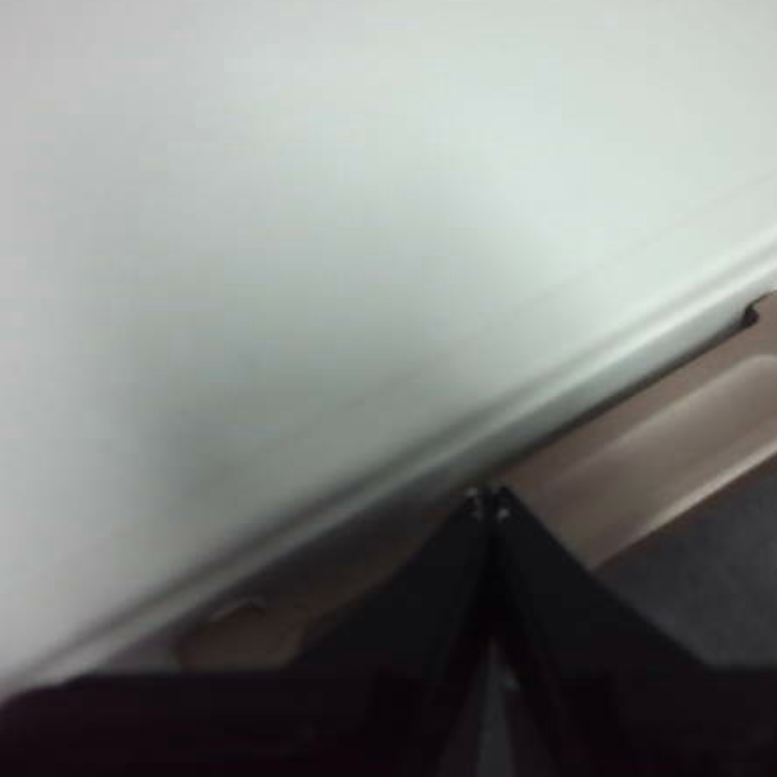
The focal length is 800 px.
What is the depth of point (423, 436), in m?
0.134
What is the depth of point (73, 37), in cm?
18.7
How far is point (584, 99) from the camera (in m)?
0.164
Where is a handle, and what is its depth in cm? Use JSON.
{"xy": [621, 476], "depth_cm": 13.8}
